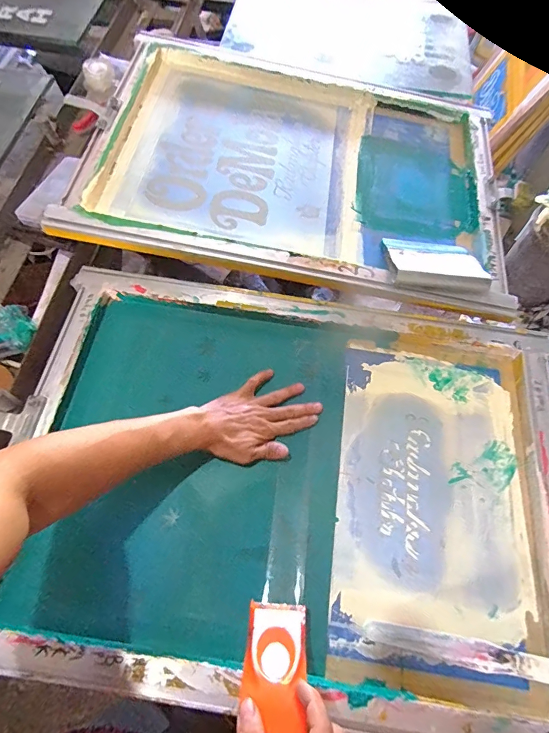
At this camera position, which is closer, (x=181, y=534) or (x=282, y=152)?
(x=181, y=534)

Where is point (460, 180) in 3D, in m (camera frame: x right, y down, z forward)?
(0.380, -0.380, 0.826)

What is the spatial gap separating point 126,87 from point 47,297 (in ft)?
1.597

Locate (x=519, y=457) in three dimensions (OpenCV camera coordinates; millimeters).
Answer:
(351, 131, 580)

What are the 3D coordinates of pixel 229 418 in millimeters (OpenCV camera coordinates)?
(-60, 69, 541)

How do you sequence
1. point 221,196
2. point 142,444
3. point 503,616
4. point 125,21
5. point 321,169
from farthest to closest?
point 125,21 > point 321,169 > point 221,196 > point 503,616 > point 142,444

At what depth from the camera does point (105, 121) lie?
0.744 metres

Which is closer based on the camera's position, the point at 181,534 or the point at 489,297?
the point at 181,534

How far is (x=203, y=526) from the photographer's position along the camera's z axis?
532mm

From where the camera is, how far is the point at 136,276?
26.00 inches

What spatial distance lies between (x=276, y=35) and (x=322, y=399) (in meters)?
1.054

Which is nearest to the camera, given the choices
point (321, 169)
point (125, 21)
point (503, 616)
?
point (503, 616)

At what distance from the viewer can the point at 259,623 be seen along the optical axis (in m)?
0.430

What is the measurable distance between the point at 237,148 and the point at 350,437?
1.902ft

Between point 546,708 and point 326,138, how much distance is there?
95.3 centimetres

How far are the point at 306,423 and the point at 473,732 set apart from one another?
0.377m

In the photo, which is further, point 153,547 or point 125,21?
point 125,21

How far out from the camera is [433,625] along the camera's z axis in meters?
0.483

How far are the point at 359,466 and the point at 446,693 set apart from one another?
10.30 inches

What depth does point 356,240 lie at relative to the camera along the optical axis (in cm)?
71.6

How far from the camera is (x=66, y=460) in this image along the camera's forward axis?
0.370 metres

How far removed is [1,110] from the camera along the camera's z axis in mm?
949

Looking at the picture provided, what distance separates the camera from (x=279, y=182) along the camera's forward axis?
0.766 meters
